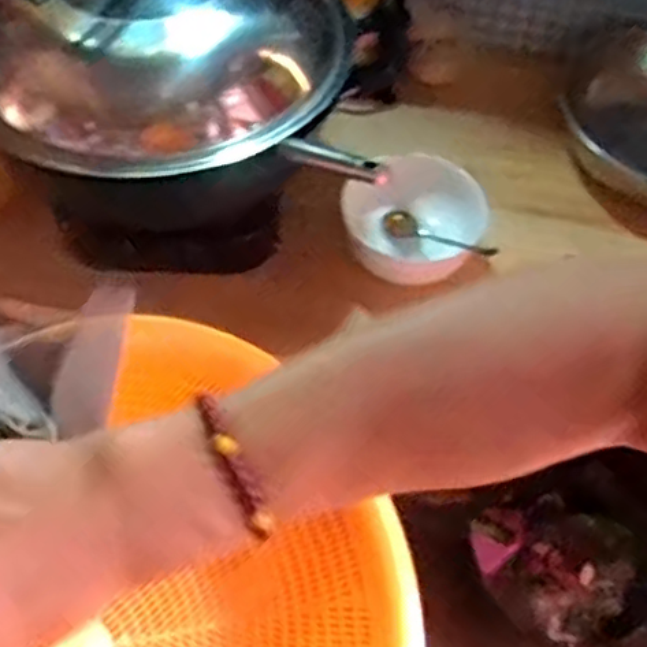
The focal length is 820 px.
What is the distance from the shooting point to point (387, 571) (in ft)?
1.484

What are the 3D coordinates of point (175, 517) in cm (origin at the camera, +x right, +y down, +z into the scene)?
(-5.0, 6.5, 28.6)

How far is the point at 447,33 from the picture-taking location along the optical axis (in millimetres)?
1128

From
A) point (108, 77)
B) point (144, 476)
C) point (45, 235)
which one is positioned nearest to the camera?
point (144, 476)

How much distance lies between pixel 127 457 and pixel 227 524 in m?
0.041

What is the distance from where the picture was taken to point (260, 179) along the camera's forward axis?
91.9cm

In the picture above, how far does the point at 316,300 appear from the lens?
96.1 centimetres

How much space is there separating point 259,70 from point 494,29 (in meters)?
0.504

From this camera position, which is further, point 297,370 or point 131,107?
point 131,107

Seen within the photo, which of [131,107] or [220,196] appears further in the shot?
[220,196]

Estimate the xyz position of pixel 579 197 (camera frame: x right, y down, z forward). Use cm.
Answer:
(31.7, -15.7, 99.5)

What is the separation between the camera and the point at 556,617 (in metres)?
1.289

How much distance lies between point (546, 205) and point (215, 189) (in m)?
0.404

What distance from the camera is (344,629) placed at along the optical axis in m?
0.467

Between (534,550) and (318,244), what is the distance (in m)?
0.665

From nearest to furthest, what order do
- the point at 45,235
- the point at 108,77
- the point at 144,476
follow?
the point at 144,476
the point at 108,77
the point at 45,235

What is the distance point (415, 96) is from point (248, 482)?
1.003 metres

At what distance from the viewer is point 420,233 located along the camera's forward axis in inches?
37.82

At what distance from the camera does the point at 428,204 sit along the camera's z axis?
3.100ft

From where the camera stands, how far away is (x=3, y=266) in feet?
3.021

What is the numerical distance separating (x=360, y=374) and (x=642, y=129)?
36.91 inches

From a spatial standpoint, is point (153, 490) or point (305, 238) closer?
point (153, 490)

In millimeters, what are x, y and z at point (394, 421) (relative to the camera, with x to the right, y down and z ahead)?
(26, 35, 295)
